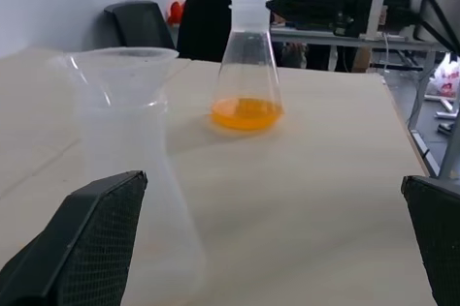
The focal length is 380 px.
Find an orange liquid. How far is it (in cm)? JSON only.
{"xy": [235, 112], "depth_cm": 44.4}
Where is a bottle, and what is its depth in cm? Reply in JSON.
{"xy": [247, 98], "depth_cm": 42.9}
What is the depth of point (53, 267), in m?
0.059
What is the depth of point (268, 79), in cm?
42.3
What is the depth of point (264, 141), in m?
0.464
